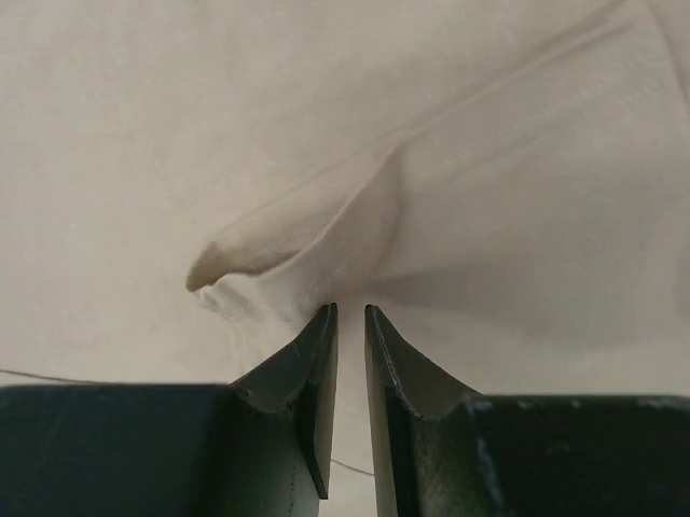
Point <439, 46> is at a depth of 127 millimetres.
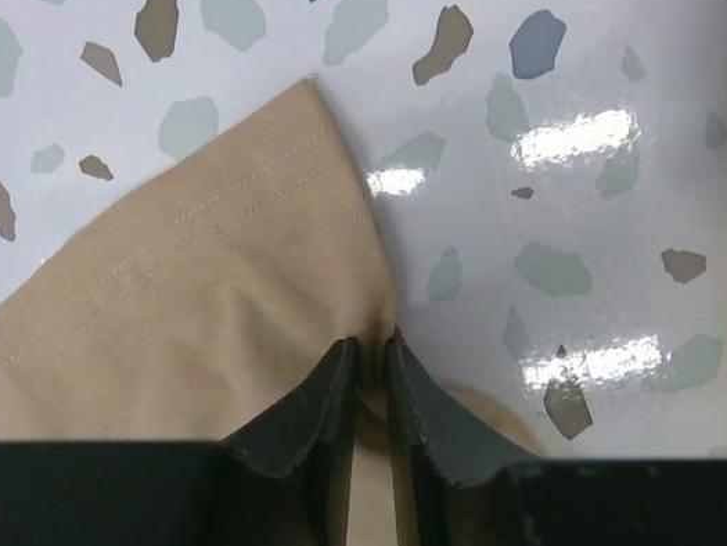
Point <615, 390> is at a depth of 145 millimetres.
